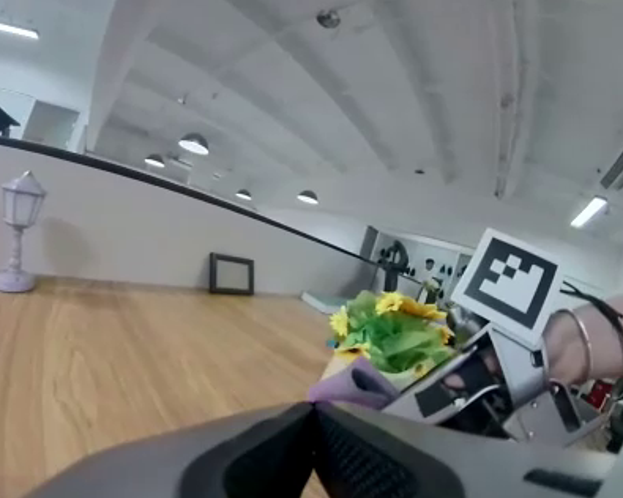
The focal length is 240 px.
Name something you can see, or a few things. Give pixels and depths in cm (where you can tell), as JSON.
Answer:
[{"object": "plant", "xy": [398, 334], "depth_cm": 24.7}, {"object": "small white lamp", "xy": [16, 232]}]

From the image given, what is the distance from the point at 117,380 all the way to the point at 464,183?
6.05 meters

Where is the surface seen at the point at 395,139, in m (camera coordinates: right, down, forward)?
(1.579, -2.130, 4.330)

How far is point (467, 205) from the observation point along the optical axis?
15.923 feet

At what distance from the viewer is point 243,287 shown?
2.295ft

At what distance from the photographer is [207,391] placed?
213 mm

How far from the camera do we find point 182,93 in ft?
12.63

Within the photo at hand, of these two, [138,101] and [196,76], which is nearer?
[196,76]

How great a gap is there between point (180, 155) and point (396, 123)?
5.13 meters

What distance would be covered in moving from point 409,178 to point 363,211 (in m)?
1.38

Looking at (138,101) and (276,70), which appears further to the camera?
(138,101)

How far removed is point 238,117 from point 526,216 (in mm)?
6218

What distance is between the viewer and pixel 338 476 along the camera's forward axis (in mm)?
69

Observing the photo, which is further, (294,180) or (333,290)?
(294,180)

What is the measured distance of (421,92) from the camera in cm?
296.3

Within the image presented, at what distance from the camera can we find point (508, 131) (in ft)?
8.39

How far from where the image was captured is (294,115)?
14.360 ft

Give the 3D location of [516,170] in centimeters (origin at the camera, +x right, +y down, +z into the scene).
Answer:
(349.2, -146.8, 334.5)
